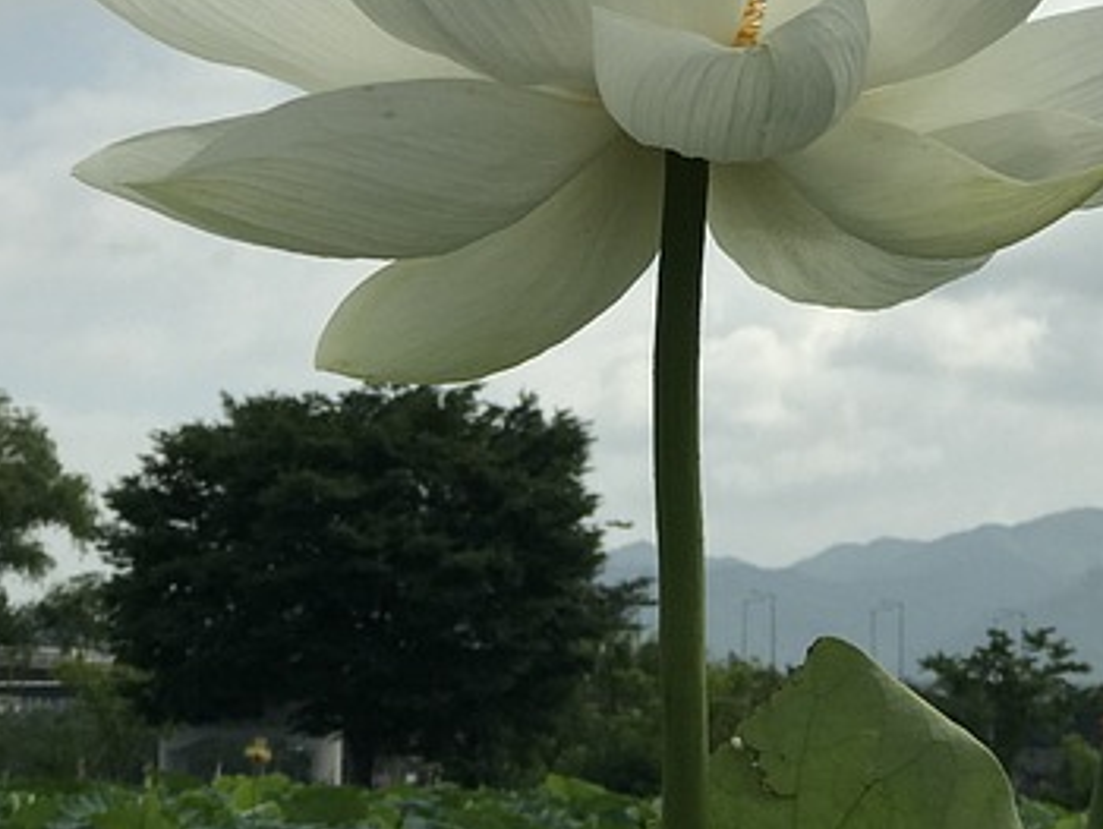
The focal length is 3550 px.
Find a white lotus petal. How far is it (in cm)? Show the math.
Pixel: (363, 168)
Endpoints: (86, 181), (609, 143)
Apparent span = √((609 − 86)² + (181 − 143)²) = 524 px
Physical span ≈ 10.6 cm
Depth = focal length × physical span / apparent span = 3550 × 10.6 / 524 = 71.8 cm
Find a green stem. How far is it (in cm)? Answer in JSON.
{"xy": [1098, 827], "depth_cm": 91.0}
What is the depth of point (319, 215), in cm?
71.9
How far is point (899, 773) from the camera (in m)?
0.736
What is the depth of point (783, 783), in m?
0.742
